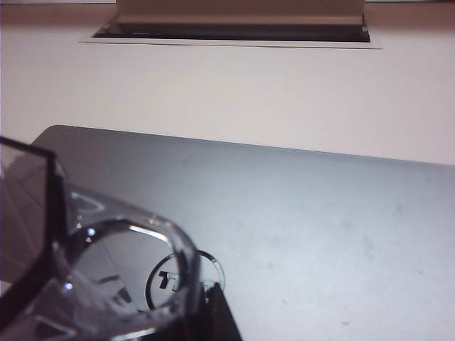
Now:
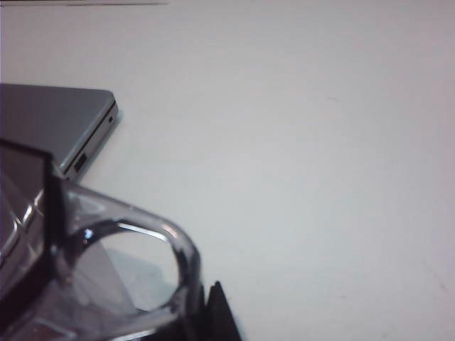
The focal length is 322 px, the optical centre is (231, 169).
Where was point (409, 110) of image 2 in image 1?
out of view
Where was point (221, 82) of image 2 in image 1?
out of view
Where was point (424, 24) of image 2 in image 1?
out of view
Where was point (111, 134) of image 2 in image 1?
out of view
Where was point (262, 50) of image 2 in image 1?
out of view
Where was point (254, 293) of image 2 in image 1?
out of view
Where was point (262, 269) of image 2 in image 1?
out of view
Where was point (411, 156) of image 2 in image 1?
out of view
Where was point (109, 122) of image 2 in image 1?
out of view
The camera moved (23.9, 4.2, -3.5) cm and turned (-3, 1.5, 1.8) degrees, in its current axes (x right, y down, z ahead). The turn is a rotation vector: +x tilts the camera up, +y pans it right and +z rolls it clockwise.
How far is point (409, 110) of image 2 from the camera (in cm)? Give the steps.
In image 1: out of view, so can't triangulate
Depth ≈ 24.4 cm
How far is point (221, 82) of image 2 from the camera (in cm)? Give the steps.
In image 1: out of view, so can't triangulate
Depth ≈ 28.5 cm
